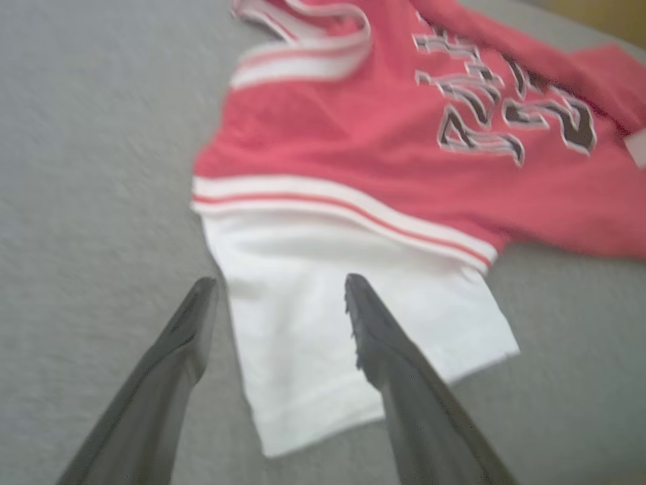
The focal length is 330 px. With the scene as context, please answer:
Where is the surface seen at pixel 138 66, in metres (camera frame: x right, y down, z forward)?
(-0.101, -0.098, 0.171)

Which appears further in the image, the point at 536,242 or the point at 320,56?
the point at 536,242

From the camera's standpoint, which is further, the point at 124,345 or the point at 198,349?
the point at 124,345

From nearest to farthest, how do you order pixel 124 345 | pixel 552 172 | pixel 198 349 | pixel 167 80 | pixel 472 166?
pixel 198 349 < pixel 124 345 < pixel 167 80 < pixel 472 166 < pixel 552 172

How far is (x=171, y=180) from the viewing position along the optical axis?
151mm

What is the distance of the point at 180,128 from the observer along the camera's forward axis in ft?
0.536

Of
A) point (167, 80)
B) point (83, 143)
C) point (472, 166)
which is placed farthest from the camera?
point (472, 166)

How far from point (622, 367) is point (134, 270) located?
294 millimetres

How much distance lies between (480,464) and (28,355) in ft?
0.491

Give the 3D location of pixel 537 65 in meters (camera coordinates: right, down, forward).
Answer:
(0.162, -0.134, 0.269)

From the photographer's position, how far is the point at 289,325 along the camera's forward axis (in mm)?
144

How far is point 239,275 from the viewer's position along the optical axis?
0.469ft

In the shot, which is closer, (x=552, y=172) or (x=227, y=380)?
(x=227, y=380)

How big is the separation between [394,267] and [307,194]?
0.186ft

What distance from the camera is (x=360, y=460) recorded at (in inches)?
5.75

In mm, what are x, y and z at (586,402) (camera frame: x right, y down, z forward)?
(156, 95, 205)

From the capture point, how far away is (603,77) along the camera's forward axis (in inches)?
10.68

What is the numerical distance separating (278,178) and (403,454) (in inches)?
4.96

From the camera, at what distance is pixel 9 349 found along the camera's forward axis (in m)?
0.107

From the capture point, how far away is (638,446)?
21.9 cm

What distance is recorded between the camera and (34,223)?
0.123 m

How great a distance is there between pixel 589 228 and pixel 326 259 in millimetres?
174

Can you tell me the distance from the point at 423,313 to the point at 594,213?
14.6 centimetres
